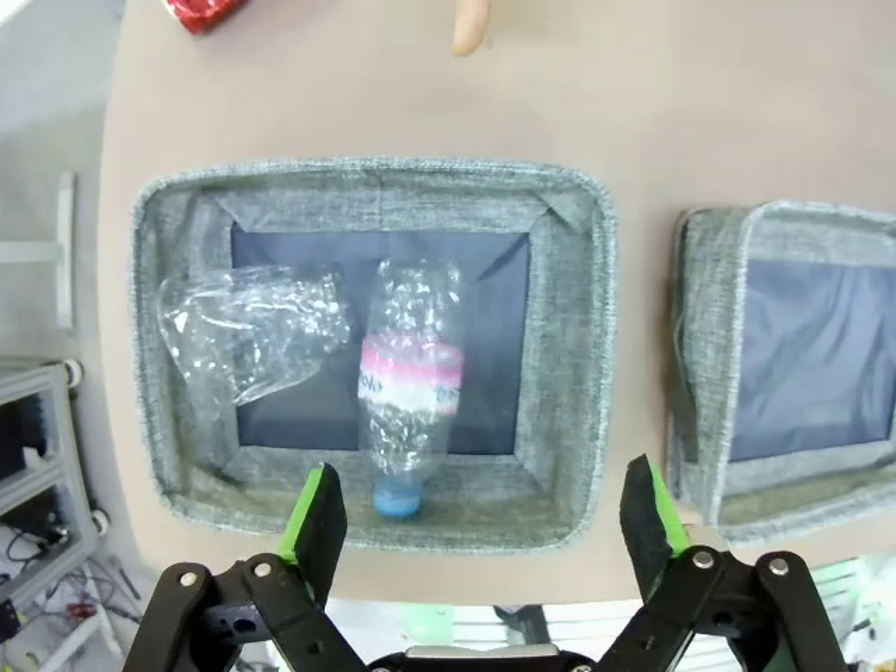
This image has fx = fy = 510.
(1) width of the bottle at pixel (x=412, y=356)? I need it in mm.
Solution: 63mm
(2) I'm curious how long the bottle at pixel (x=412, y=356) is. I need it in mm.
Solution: 170mm
